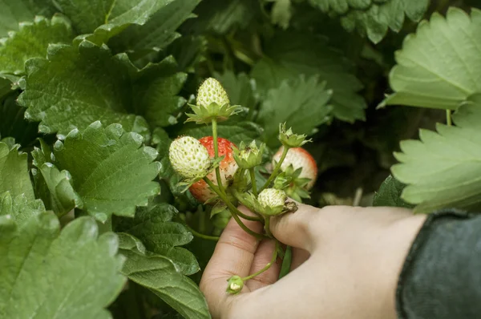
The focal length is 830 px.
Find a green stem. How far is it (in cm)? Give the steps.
Position in the image: (216, 155)
Endpoints: (213, 119), (222, 192)
Size in pixels = √((222 - 213)² + (192 - 119)²) = 74 px
True size ≈ 3.7 cm
Distance = focal length × true size / size in pixels = 830 × 3.7 / 74 = 41.5 cm
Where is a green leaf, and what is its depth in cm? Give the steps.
Position in the image: (79, 90)
Endpoints: (25, 82), (131, 97)
Size in pixels = √((131 - 25)² + (97 - 82)²) = 107 px
True size ≈ 6.1 cm
Distance = focal length × true size / size in pixels = 830 × 6.1 / 107 = 47.3 cm
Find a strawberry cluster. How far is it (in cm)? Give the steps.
Position in the image: (241, 169)
Endpoints: (187, 115), (284, 212)
Size in pixels = √((284 - 187)² + (212 - 115)²) = 137 px
True size ≈ 7.0 cm
Distance = focal length × true size / size in pixels = 830 × 7.0 / 137 = 42.4 cm
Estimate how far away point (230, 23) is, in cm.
59.8
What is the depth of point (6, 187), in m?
0.442
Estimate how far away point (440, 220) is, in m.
0.350
